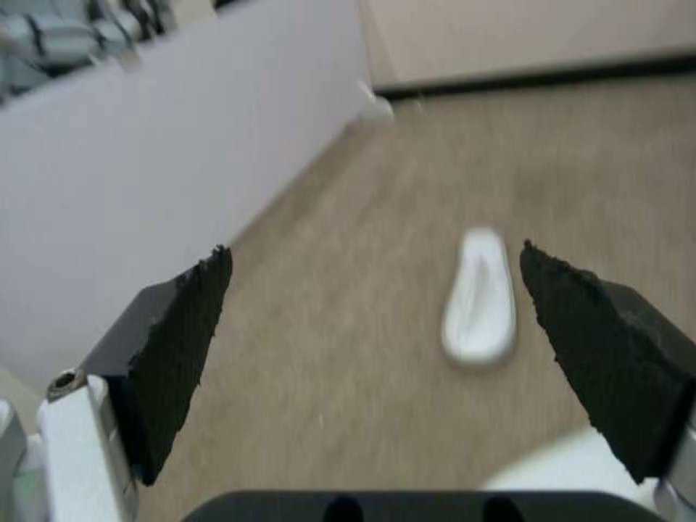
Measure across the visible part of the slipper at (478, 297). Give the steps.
True size ≈ 10.2 cm
Opposite edges: (449, 297), (514, 297)
Size in the image = 514 − 449 = 65 px
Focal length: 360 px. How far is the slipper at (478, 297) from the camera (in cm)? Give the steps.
Depth = focal length × true size ÷ size in the image = 360 × 10.2 ÷ 65 = 56.5 cm
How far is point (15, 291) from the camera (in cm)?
62.7
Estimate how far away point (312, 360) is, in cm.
62.5
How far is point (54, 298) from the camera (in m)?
0.673
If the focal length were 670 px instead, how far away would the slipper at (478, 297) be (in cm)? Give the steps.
Depth = focal length × true size ÷ size in the image = 670 × 10.2 ÷ 65 = 105.1 cm
